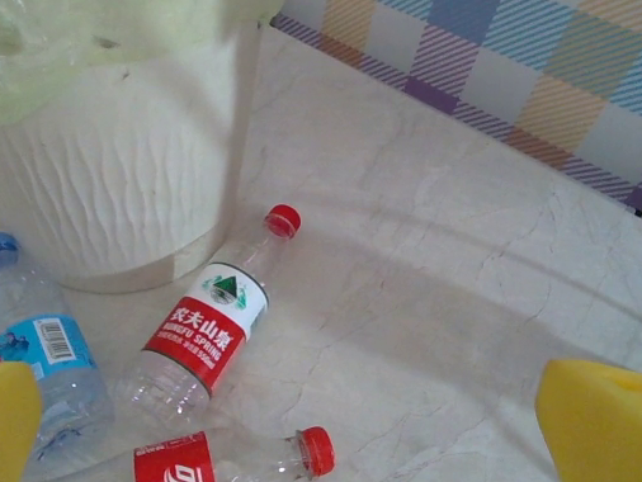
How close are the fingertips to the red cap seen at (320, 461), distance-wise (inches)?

11 in

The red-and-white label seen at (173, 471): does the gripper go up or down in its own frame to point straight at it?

down

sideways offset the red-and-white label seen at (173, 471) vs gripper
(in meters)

0.07 m left

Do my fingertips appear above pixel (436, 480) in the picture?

yes

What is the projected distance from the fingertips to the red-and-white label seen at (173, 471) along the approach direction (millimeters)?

126 mm

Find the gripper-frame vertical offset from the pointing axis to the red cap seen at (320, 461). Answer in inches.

9 in down

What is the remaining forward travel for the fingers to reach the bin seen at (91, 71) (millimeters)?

198 mm

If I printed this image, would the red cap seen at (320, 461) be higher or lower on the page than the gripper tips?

lower

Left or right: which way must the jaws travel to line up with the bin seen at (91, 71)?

left

